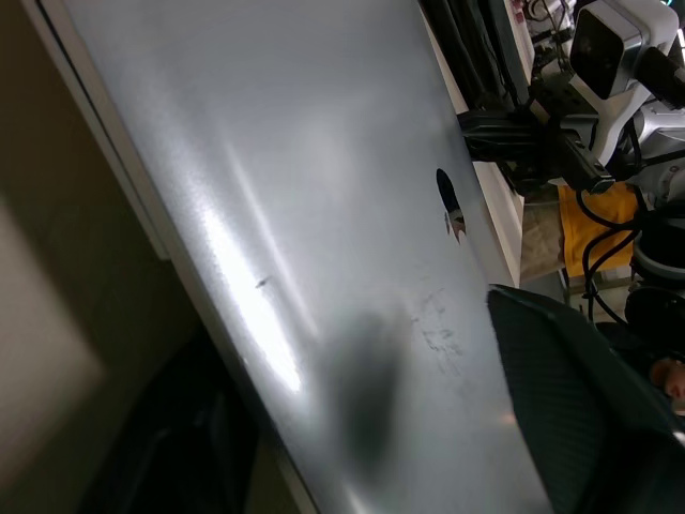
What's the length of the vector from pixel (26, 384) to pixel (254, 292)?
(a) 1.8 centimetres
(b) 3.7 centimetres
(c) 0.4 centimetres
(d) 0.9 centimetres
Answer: (b)
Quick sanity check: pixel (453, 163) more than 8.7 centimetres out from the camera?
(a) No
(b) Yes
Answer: (b)
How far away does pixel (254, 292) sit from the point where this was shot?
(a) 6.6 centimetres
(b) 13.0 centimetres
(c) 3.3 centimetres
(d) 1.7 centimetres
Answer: (a)
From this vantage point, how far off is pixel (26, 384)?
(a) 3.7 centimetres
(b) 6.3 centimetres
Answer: (b)
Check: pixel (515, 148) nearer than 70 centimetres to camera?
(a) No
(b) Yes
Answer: (b)
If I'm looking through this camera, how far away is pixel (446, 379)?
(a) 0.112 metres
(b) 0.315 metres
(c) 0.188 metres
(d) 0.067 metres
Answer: (a)
